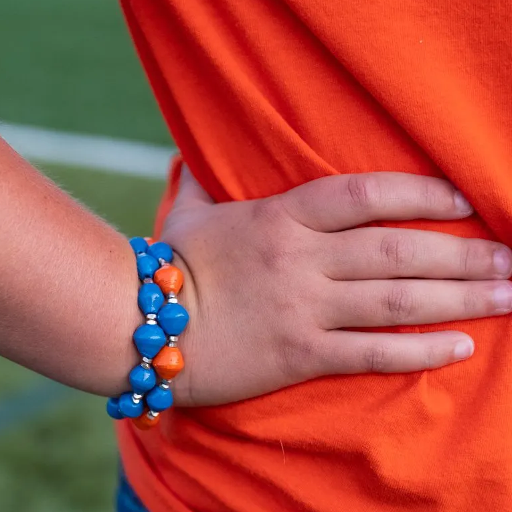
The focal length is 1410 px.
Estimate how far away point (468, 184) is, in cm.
46.5
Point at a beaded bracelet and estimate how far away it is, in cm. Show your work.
Pixel: (153, 336)
Endpoints: (145, 429), (163, 242)
Apparent size = sqrt((163 - 145)^2 + (429 - 242)^2) = 188 px
Physical size: about 6.5 cm
Depth = focal length * physical size / apparent size = 1410 * 6.5 / 188 = 48.8 cm
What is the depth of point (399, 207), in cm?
47.4
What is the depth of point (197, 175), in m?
0.539
